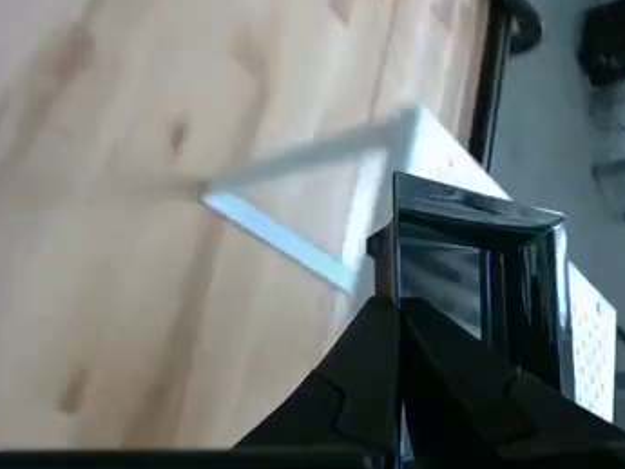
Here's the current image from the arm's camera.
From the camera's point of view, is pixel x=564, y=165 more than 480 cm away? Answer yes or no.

No.

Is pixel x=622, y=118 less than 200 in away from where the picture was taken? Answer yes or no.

Yes.

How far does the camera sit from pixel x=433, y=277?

Roughly 12.9 cm.

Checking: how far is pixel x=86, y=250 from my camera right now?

Roughly 29.4 cm.

